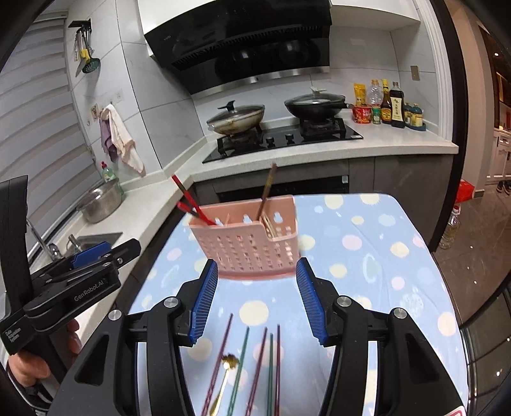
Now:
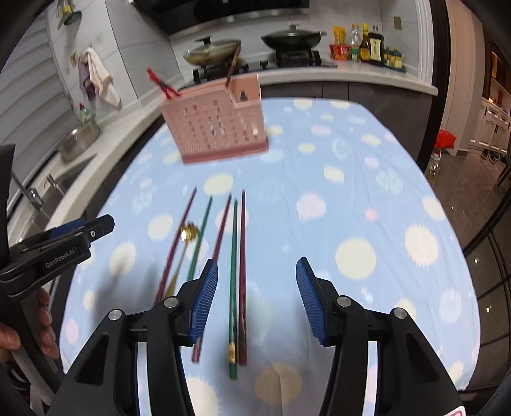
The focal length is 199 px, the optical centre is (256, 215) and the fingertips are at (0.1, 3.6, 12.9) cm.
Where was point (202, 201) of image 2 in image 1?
[239, 331]
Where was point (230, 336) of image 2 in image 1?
out of view
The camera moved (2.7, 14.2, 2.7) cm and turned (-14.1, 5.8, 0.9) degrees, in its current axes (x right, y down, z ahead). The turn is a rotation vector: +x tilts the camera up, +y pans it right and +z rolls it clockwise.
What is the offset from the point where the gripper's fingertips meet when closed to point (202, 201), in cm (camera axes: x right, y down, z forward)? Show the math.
In image 1: (239, 331)
Lens distortion: too large to triangulate
Depth: about 31.0 cm
Right of the camera: about -8.7 cm
Down from the camera: about -2.2 cm
Offset = (right, down, depth) - fingertips = (-8.7, -2.2, 31.0) - (0.1, 3.6, 12.9) = (-8.8, -5.8, 18.1) cm
Would closing now pinch that exact spot? no
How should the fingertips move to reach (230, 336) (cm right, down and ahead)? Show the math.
In image 1: out of view, so can't triangulate
Depth: about 17.7 cm
Right of the camera: about -2.7 cm
Down from the camera: about 12.5 cm
Offset = (right, down, depth) - fingertips = (-2.7, 12.5, 17.7) - (0.1, 3.6, 12.9) = (-2.8, 8.9, 4.8) cm
Would closing now pinch that exact spot? no
